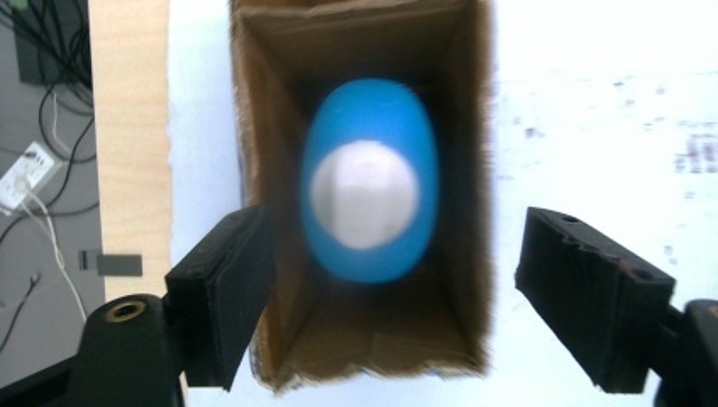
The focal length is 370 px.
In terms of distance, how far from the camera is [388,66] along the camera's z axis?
0.221m

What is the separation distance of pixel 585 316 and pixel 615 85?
287 millimetres

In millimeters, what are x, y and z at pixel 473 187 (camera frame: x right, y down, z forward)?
(47, -7, 151)

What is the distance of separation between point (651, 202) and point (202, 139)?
377mm

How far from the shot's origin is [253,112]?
0.491 feet

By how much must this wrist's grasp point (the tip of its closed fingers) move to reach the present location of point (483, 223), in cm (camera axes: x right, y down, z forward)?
(4.0, 0.0, 3.2)

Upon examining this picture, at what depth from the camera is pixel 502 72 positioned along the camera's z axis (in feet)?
0.964

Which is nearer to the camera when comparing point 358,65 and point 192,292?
point 192,292

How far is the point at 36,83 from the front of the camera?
102.8 cm

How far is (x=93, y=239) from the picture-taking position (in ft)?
3.461

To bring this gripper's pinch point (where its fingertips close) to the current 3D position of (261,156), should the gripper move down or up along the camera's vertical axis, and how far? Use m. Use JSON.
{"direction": "up", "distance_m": 0.027}

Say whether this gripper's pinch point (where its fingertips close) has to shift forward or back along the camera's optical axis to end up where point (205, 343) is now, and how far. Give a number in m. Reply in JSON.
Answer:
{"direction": "back", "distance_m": 0.045}

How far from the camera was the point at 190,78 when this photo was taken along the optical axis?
324 millimetres

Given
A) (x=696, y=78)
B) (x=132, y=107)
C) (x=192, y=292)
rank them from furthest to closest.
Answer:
1. (x=132, y=107)
2. (x=696, y=78)
3. (x=192, y=292)

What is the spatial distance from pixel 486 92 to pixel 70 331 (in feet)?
4.494

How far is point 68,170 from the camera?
41.01 inches

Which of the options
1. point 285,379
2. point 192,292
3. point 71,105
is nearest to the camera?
point 192,292

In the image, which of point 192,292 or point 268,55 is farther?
point 268,55

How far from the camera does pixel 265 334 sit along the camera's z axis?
145 mm

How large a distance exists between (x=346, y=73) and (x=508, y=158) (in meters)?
0.153

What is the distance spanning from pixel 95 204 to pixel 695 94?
1.273 m

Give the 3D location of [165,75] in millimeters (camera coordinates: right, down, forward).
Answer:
(-178, -117, 334)

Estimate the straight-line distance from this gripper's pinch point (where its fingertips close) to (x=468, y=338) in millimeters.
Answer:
74

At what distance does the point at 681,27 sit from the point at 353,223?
335 mm

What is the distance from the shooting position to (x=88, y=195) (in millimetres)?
1044

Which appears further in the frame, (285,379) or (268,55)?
(268,55)

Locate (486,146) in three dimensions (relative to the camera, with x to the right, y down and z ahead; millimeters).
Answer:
(48, -22, 139)
